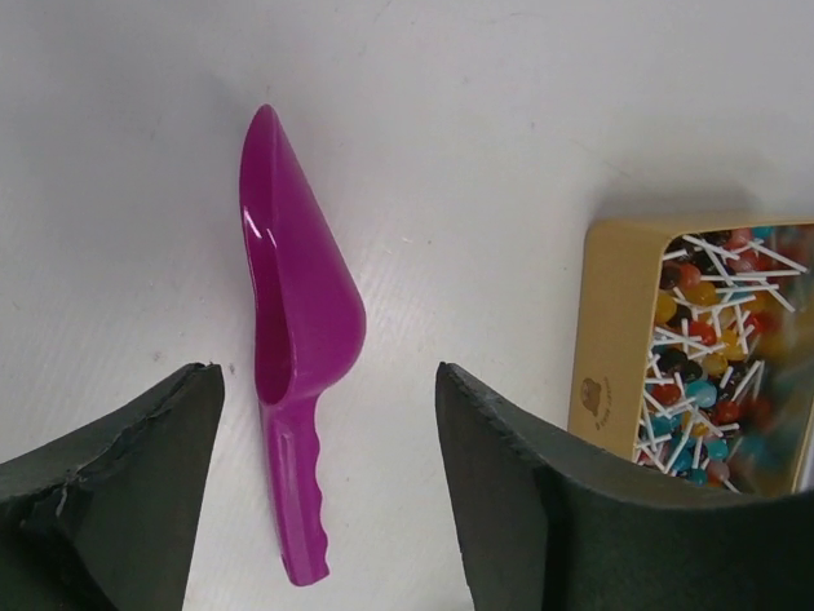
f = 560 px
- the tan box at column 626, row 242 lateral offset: right 14cm
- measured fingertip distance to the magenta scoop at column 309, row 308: 7cm
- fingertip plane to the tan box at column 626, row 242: 11cm
